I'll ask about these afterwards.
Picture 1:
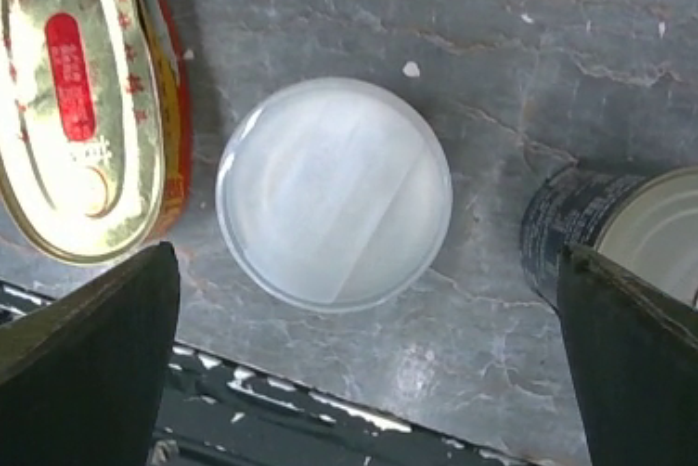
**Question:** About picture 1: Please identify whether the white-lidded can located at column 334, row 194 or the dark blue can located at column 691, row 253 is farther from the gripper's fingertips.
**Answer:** dark blue can

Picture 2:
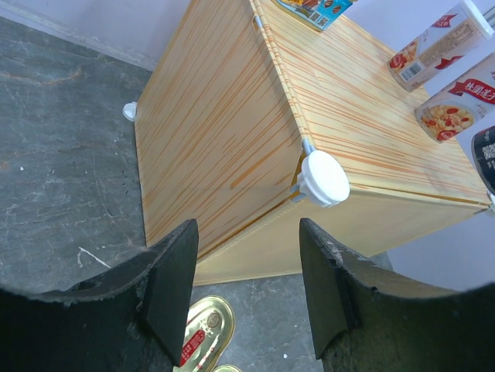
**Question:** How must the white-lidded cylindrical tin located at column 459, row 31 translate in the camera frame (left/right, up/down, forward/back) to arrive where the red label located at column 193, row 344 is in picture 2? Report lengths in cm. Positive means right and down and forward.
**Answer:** (-35.3, 39.9, -4.9)

